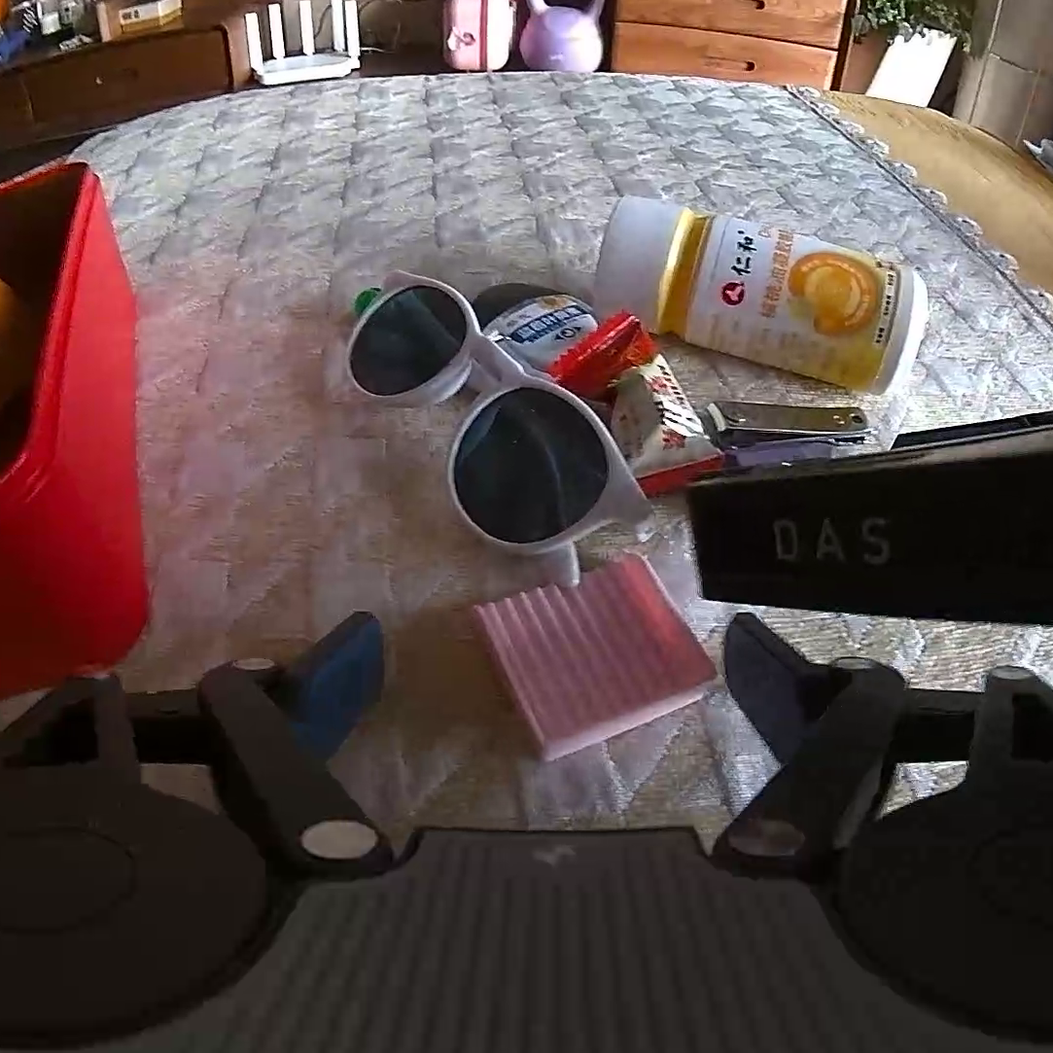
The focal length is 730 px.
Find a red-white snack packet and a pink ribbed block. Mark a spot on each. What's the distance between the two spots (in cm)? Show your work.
Red-white snack packet: pixel (666, 446), depth ≈ 20.0 cm
Pink ribbed block: pixel (601, 656), depth ≈ 15.6 cm
Difference across the image ≈ 5.1 cm
Depth difference = 20.0 − 15.6 = 4.4 cm
Straight-line distance = √(difference across the image² + depth difference²) = √(5.1² + 4.4²) = 6.7 cm
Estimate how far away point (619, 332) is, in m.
0.215
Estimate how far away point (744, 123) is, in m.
0.420
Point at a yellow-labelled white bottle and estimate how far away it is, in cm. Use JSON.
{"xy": [742, 288], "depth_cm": 21.5}
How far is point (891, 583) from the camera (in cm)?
8.9
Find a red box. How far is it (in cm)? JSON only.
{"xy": [2, 591], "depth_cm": 11.9}
